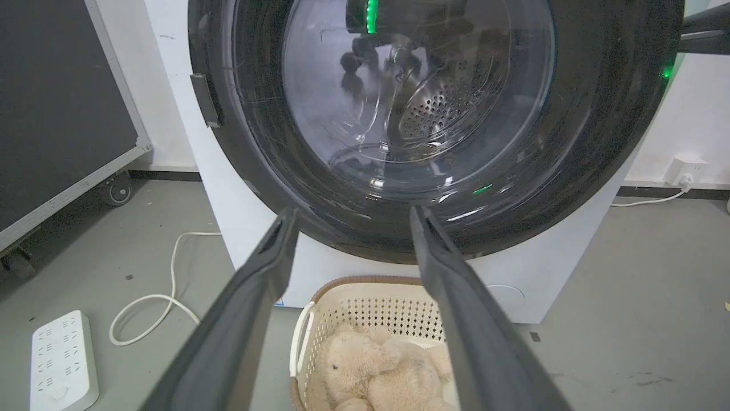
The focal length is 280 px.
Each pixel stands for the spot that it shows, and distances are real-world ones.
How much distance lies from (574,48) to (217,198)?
1.635 ft

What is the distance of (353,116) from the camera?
0.389 meters

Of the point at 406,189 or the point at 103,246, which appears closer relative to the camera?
the point at 406,189

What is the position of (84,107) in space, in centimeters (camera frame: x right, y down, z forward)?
(-84.5, -28.1, 81.5)

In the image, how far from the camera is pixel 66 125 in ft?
2.522

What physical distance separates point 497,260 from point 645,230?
738 mm

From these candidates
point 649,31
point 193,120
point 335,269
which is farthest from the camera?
point 335,269

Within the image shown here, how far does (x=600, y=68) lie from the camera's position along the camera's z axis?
26.2 centimetres

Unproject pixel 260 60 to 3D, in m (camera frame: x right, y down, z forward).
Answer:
(-0.117, -0.162, 0.322)

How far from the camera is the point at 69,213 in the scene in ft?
3.234

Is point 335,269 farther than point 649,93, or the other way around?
point 335,269

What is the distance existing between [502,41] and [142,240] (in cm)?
104.7

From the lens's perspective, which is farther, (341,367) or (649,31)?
(341,367)

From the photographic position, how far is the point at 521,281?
0.483 metres

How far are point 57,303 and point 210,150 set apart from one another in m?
0.686

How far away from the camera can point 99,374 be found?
51.6 cm

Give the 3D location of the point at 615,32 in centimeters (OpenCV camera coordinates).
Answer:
(23.6, -15.5, 24.4)

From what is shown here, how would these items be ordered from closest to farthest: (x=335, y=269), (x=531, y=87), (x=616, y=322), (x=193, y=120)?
(x=531, y=87)
(x=193, y=120)
(x=335, y=269)
(x=616, y=322)

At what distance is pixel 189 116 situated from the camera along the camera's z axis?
37.0 cm

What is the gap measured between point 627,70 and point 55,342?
102.9 cm

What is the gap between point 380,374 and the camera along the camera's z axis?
1.336 ft

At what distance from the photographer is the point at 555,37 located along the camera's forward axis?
0.897ft

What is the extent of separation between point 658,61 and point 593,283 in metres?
0.620
